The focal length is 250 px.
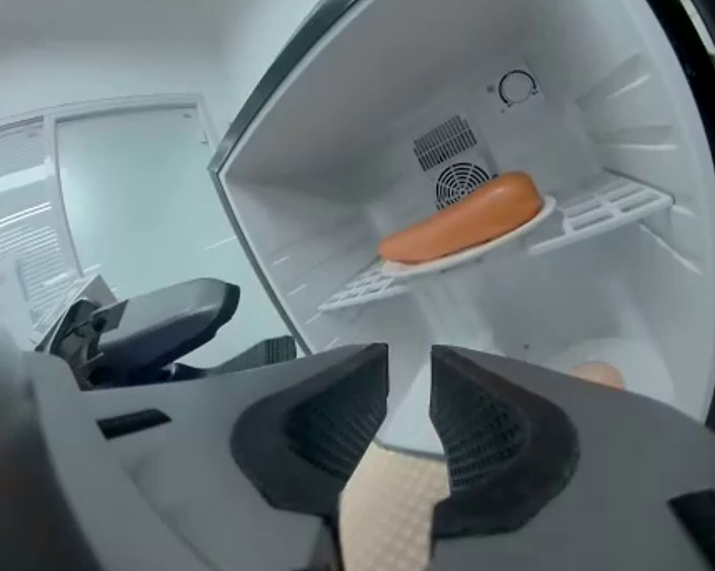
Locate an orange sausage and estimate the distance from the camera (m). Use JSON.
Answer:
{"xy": [460, 222], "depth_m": 0.177}

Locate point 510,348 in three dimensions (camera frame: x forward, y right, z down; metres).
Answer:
(0.341, 0.224, 0.105)

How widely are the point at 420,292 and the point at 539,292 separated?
19.9cm

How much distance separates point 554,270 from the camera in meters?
0.283

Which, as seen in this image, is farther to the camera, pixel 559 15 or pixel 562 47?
pixel 562 47

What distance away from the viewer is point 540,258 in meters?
0.287

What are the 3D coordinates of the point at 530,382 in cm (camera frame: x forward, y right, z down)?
(6.8, 5.2, 3.3)

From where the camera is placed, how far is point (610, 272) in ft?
0.761

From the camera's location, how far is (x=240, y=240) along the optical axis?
30.0 cm

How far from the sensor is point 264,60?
108.7cm

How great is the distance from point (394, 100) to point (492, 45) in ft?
0.418

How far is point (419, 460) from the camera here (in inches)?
13.99

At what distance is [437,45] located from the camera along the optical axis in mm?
143

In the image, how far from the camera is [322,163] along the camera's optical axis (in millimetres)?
335

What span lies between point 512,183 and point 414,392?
345 millimetres

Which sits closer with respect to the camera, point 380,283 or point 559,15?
point 559,15

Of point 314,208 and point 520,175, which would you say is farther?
point 314,208

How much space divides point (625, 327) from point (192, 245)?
65.88 inches
